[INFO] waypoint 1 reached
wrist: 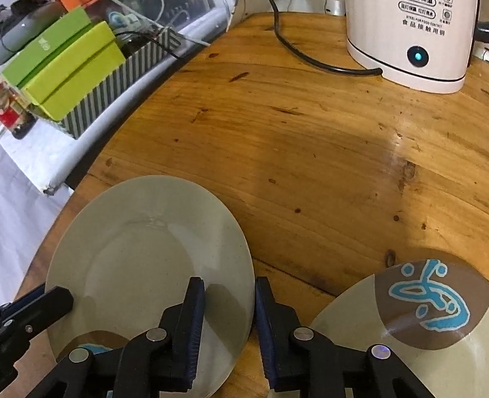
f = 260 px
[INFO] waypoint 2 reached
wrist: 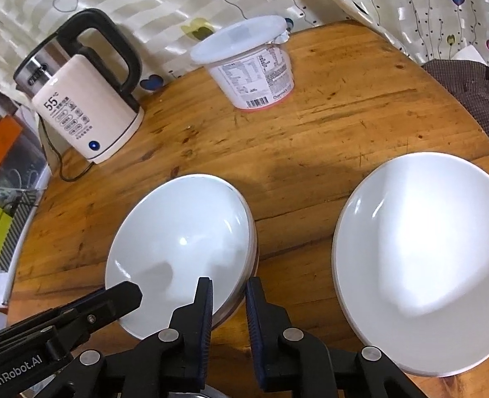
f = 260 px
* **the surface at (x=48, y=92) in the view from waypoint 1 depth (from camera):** 24.9 cm
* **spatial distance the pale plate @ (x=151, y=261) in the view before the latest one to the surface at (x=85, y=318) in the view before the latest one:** 6.2 cm
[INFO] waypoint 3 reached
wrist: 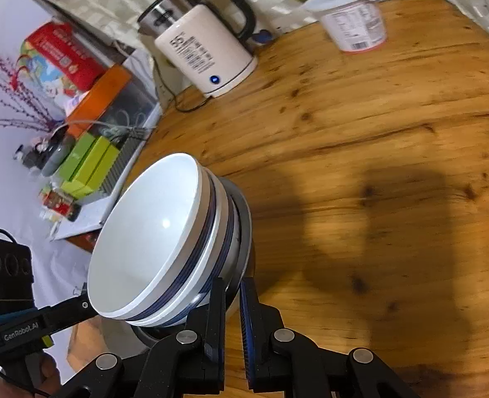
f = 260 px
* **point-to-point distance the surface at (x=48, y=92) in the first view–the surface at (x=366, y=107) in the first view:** 37.2 cm
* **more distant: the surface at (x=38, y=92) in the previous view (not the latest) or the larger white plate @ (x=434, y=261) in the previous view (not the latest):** the surface at (x=38, y=92) in the previous view (not the latest)
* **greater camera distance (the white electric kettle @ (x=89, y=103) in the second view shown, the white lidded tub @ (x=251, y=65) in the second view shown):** the white electric kettle
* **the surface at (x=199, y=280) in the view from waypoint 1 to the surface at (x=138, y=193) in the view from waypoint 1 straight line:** 8.0 cm
